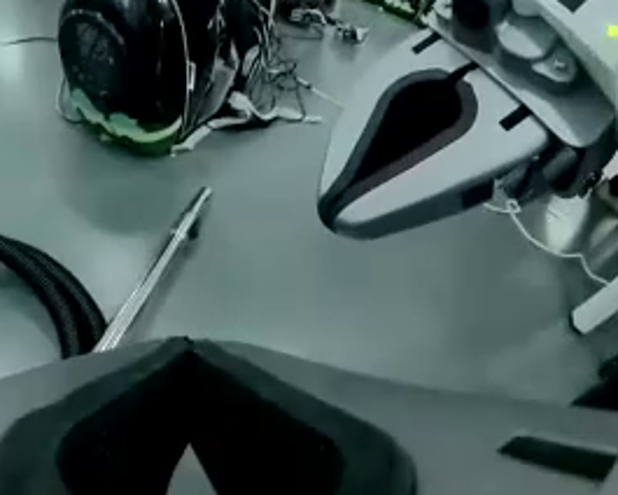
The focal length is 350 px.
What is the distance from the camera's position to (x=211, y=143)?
2.739 ft

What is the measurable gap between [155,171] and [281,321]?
411 mm

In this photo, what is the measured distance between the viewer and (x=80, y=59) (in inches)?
18.17

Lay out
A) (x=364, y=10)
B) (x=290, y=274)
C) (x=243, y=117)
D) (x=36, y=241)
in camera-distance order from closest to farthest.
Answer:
1. (x=36, y=241)
2. (x=290, y=274)
3. (x=243, y=117)
4. (x=364, y=10)

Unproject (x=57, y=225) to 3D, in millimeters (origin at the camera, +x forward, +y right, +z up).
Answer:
(527, -445, 23)

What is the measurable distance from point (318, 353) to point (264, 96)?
0.808 metres

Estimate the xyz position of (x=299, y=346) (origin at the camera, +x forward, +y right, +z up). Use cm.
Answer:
(62.7, -1.2, -17.0)

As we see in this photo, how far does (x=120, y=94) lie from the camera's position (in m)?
0.523

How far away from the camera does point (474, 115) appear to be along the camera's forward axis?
143mm

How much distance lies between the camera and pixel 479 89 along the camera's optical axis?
14.5 cm

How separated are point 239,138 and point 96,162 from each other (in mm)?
388

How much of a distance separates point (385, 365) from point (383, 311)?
0.112 meters

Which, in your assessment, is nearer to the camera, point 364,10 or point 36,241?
point 36,241

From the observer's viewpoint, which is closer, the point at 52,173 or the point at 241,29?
the point at 52,173

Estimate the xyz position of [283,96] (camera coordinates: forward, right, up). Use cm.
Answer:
(112.7, -6.7, 50.0)

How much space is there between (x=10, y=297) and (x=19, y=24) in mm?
1146

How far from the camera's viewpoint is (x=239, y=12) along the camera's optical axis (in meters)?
0.703

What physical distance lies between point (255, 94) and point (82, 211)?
1.898 feet

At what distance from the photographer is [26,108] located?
0.631 metres

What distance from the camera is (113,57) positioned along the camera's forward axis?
1.500 ft

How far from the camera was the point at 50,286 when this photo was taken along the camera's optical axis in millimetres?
407

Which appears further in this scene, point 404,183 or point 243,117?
point 243,117

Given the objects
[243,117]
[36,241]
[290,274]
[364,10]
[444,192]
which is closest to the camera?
[444,192]
